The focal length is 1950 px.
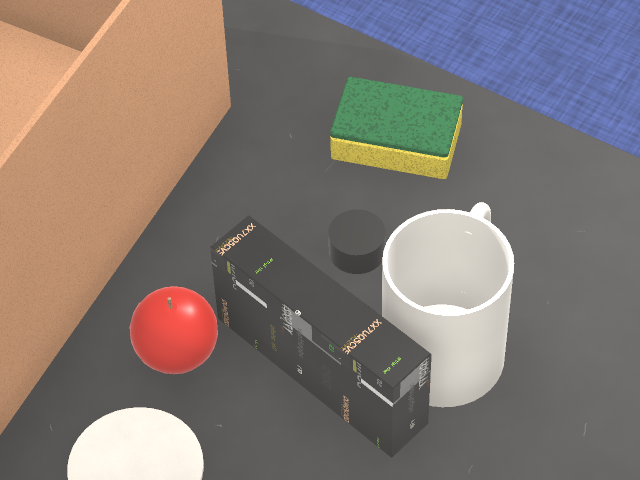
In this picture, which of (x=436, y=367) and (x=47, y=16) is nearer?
(x=436, y=367)

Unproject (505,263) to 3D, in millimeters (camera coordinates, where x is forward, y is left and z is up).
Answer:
(1279, -122, -15)

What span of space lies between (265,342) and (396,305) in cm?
12.1

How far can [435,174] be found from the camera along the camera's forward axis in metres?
1.438

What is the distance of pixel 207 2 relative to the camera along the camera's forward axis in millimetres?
1373

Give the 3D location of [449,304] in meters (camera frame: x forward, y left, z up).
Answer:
(1.370, -0.091, -0.045)

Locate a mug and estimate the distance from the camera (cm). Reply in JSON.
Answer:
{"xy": [451, 280], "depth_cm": 134.6}

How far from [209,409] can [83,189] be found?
17.3cm

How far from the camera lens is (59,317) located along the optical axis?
4.389ft

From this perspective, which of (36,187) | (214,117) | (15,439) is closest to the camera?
(36,187)

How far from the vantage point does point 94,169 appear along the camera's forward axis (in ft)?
4.268

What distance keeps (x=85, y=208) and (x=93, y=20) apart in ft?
0.739

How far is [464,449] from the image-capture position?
130.5 centimetres

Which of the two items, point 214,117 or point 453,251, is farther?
point 214,117

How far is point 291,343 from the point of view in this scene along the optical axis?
1.304 metres

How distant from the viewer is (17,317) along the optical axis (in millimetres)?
1275

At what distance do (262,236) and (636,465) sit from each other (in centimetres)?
29.2

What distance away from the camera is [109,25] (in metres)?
1.243
